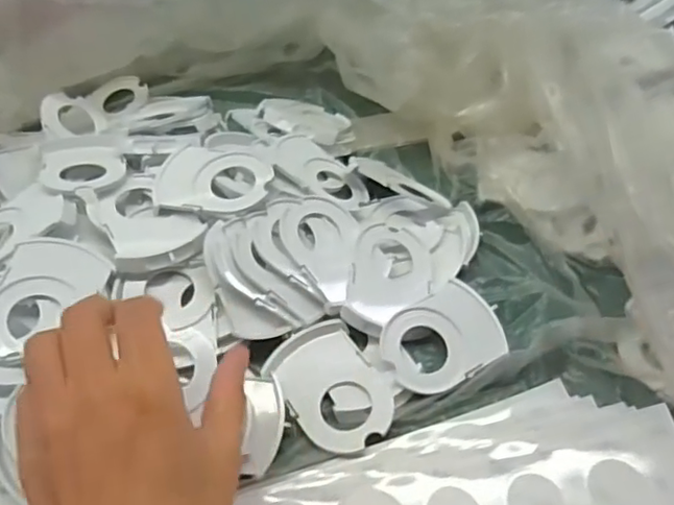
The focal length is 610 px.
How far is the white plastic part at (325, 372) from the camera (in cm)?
35.9
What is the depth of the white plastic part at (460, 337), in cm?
37.2
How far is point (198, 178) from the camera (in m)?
0.400
